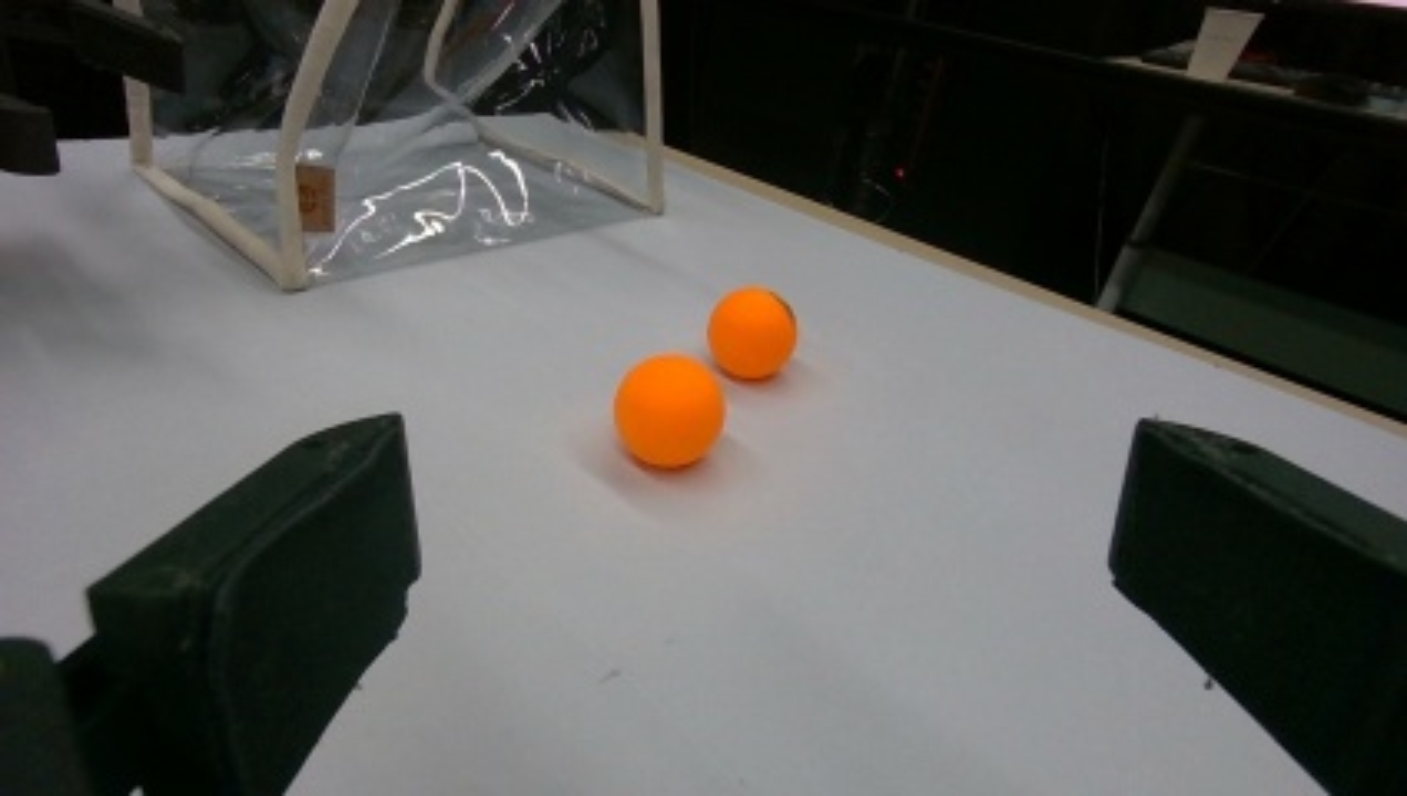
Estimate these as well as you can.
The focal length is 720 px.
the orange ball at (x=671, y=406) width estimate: 3.8 cm.
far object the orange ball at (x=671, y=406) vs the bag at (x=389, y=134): The bag.
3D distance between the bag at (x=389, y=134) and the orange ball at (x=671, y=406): 24.7 cm.
